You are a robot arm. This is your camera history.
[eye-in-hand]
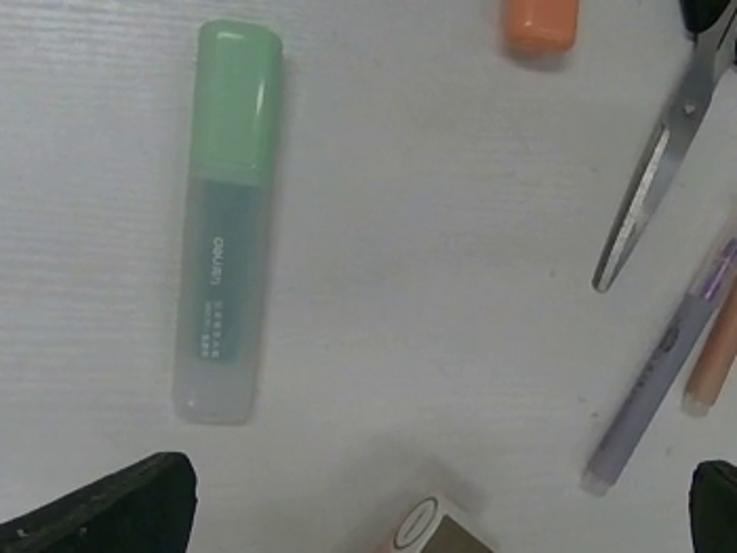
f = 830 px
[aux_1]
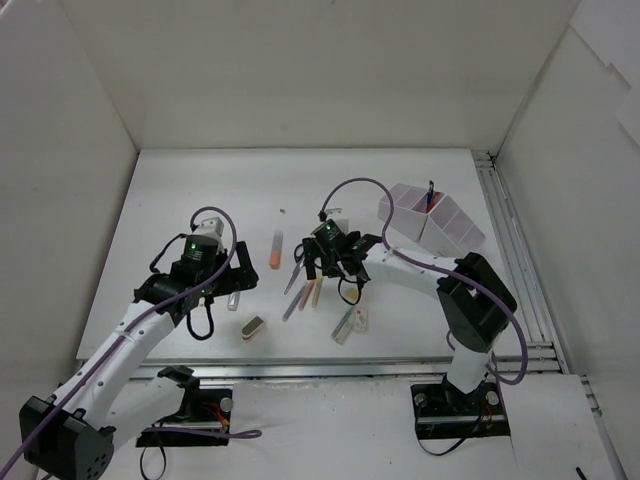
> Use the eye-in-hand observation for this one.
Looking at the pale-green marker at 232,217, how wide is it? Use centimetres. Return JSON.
{"answer_cm": 2.4}
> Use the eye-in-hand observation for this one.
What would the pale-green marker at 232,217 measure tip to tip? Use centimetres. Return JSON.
{"answer_cm": 11.9}
